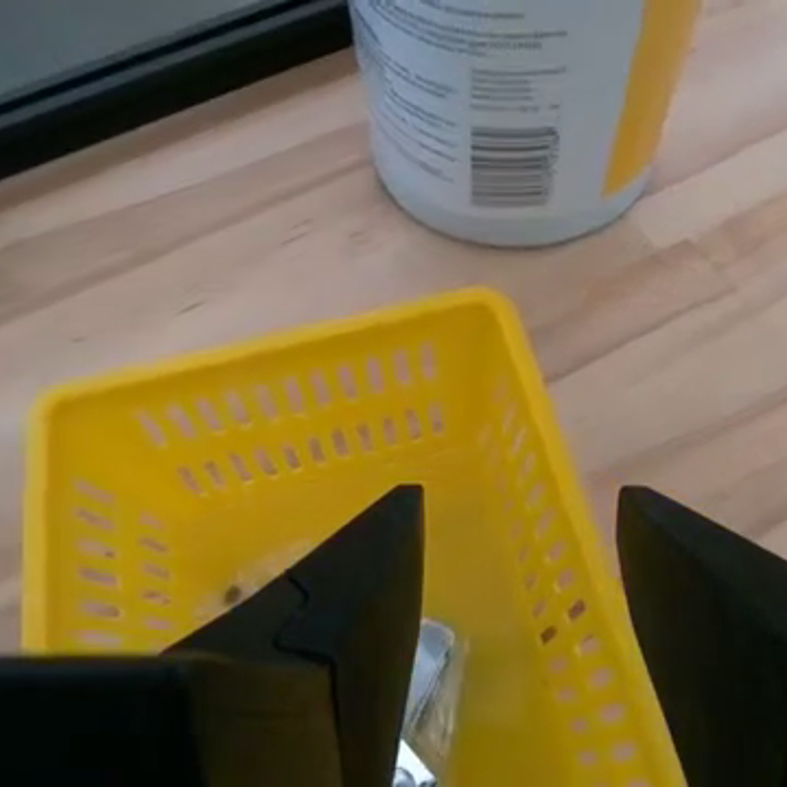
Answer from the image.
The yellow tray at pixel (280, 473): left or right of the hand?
left
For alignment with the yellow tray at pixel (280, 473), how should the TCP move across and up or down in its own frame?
6.1 cm left; 3.2 cm down
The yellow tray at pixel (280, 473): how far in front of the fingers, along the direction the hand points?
~8.3 cm
